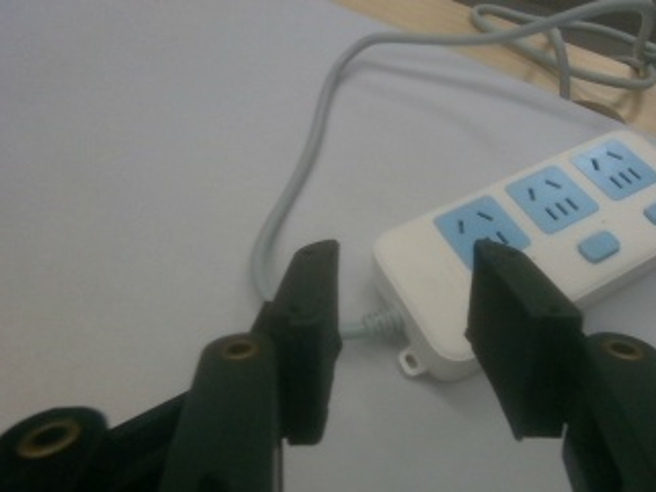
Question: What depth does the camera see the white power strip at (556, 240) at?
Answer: Close to 197 mm.

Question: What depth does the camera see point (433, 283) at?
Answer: Close to 191 mm.

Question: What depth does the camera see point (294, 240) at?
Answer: Close to 246 mm.

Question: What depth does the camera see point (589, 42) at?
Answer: Close to 361 mm.

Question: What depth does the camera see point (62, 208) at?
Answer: Close to 275 mm.

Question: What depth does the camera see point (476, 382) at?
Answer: Close to 194 mm.

